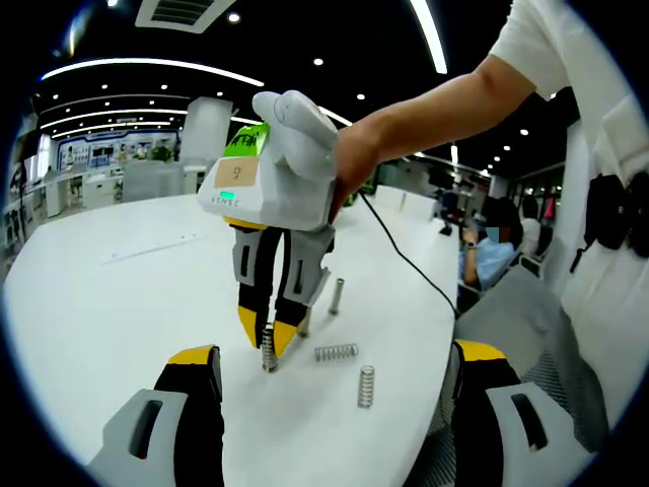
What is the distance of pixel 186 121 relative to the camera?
3.820 m

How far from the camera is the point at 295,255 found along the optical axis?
15.8 cm

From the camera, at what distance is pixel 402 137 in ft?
0.568

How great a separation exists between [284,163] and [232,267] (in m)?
0.358

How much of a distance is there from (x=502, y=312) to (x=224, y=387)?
39.6cm

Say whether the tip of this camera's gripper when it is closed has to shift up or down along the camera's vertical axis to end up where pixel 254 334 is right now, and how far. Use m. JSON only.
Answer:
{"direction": "down", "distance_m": 0.023}

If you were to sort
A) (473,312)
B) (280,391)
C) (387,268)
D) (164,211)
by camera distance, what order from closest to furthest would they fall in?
1. (280,391)
2. (473,312)
3. (387,268)
4. (164,211)

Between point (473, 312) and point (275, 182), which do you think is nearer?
point (275, 182)

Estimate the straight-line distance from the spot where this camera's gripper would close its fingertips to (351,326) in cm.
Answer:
20.2

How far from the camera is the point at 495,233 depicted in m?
0.954

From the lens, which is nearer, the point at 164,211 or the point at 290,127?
the point at 290,127

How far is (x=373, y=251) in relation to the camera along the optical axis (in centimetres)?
62.8

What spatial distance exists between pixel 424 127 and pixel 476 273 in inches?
39.25

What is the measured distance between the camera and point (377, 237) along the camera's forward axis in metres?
0.770

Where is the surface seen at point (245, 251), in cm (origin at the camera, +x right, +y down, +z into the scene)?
(-7.3, 0.3, 16.9)

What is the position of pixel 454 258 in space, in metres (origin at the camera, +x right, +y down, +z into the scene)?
(0.464, 0.042, 0.728)

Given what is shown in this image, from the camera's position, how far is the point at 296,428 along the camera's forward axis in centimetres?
14.5

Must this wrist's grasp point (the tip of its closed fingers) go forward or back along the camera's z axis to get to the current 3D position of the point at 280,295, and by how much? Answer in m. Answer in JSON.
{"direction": "forward", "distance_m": 0.052}

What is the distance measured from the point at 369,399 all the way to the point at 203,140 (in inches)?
240.12

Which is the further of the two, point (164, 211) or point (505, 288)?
point (164, 211)

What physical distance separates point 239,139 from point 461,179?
20.967ft

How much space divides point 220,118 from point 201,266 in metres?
6.027

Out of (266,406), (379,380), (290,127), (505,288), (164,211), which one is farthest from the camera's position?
(164,211)

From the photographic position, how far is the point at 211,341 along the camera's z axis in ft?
0.714

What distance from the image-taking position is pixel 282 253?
1.644 ft

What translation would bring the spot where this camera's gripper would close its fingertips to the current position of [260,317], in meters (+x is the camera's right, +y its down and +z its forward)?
(-0.070, 0.005, 0.066)

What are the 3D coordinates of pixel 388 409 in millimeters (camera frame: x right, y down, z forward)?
(60, 175, 178)
